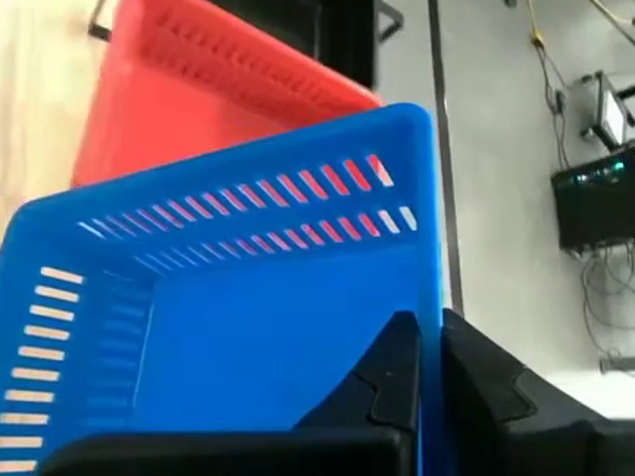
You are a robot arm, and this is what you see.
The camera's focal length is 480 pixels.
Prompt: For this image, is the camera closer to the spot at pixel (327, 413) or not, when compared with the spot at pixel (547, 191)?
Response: Yes.

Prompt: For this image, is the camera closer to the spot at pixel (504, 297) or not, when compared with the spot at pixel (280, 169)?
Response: No.

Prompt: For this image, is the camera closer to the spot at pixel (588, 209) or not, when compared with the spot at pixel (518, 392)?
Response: No.

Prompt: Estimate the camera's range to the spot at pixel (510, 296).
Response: About 2.08 metres.

